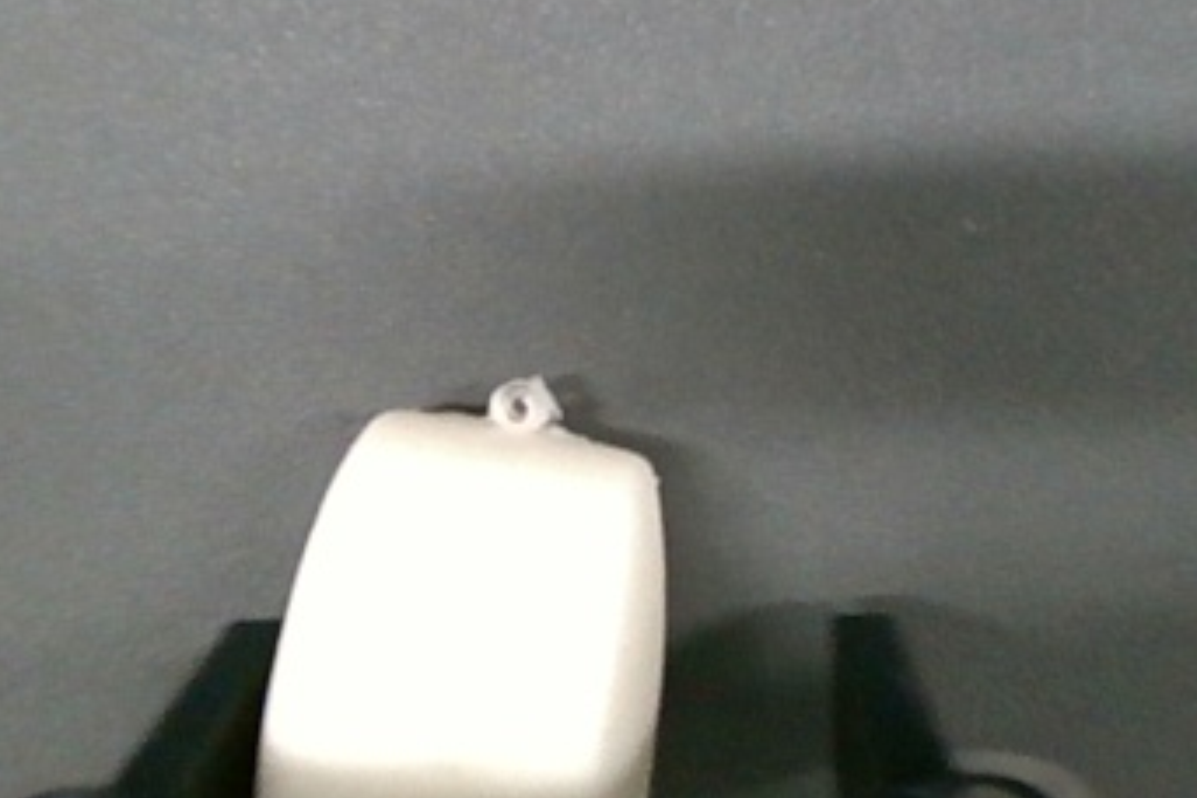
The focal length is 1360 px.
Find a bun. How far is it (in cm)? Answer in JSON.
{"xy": [456, 750], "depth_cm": 12.2}
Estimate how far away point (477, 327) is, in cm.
15.6
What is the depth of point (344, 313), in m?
0.157
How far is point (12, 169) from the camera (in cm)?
15.8
